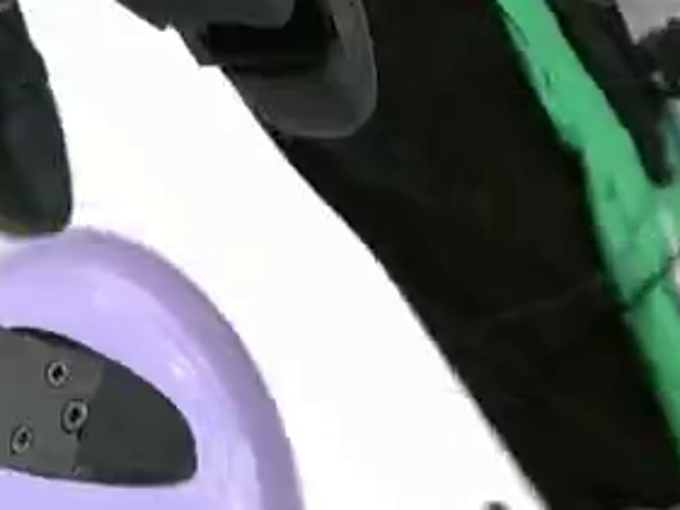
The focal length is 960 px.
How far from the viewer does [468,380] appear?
105.9cm

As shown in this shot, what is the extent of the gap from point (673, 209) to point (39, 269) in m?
1.034

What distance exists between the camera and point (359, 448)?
1.796 ft

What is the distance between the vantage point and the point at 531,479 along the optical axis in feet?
3.584

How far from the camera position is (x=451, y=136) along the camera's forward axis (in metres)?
0.953

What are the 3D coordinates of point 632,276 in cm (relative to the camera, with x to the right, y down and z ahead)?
(28.0, 1.9, 98.1)

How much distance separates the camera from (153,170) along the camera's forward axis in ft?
1.567

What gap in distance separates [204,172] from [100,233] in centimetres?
14.9

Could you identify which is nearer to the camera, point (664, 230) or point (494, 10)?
point (494, 10)

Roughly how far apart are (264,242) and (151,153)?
0.097 meters

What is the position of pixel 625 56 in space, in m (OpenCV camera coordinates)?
(0.376, -0.267, 1.316)

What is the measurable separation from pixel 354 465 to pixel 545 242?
0.499 metres

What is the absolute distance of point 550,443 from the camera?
3.502 feet

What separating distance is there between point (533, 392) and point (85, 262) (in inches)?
29.42

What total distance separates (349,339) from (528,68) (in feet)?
1.433

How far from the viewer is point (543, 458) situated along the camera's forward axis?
42.47 inches

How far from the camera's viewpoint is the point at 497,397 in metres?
1.060

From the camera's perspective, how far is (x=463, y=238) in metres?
0.990

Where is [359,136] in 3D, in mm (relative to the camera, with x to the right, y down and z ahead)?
(18, -120, 966)
